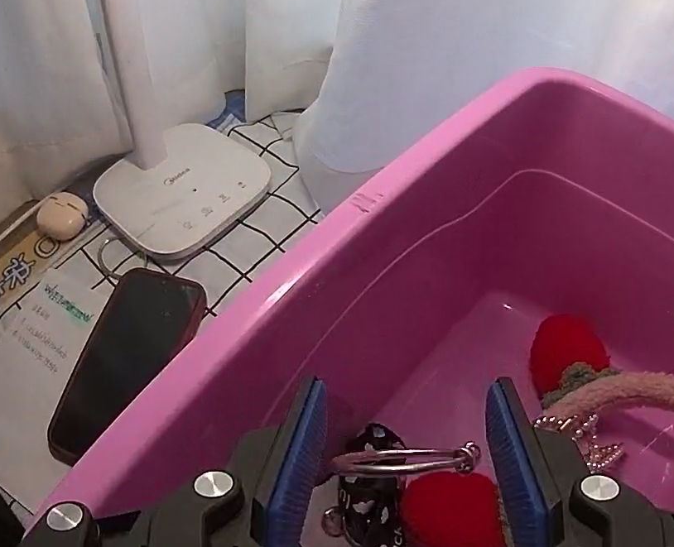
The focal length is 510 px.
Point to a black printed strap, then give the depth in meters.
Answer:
(370, 523), 0.261 meters

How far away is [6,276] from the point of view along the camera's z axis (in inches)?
15.41

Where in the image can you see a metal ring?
(397, 460)

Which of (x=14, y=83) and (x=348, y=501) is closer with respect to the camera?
(x=348, y=501)

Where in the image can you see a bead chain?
(581, 438)

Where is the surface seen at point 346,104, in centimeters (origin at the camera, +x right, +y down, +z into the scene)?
(0.4, -10.7, 31.1)

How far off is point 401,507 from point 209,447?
0.153m

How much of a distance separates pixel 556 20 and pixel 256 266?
283mm

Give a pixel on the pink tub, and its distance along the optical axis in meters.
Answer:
[274, 288], 0.160 meters

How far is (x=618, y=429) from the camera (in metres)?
0.301

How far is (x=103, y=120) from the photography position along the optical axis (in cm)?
40.0

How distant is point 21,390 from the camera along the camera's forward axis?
32.9 centimetres

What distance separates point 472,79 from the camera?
1.007 ft

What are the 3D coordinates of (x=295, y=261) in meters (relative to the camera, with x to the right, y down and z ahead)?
(-0.014, -0.004, 0.167)

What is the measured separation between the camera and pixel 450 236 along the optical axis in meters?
0.257

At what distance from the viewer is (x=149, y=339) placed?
35.3 cm

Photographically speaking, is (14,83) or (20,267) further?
(20,267)

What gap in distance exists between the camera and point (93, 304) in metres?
0.376

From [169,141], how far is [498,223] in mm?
324

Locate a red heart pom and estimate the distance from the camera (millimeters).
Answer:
(455, 507), 254 millimeters

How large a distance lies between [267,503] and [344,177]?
0.307 m

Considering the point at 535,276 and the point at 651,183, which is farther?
the point at 535,276
